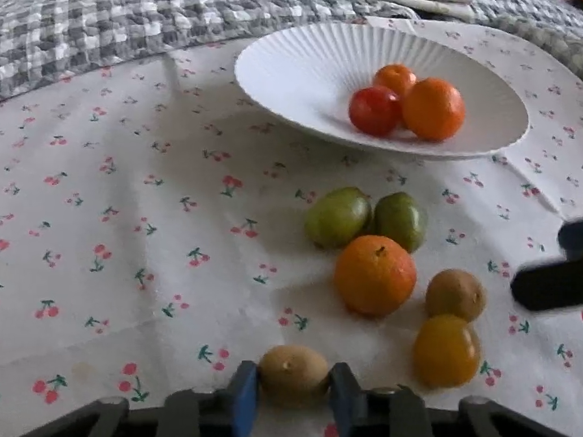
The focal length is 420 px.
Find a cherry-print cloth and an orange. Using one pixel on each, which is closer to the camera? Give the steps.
Cherry-print cloth: at (104, 233), depth ≈ 22.1 cm
Orange: at (374, 279), depth ≈ 18.1 cm
Depths: 18.1 < 22.1
Answer: orange
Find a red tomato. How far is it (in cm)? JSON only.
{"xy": [374, 110], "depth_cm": 25.8}
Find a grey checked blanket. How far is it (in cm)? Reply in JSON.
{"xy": [29, 34], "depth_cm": 31.6}
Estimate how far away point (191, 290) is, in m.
0.197
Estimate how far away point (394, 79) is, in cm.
29.2
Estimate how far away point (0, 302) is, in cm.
18.8
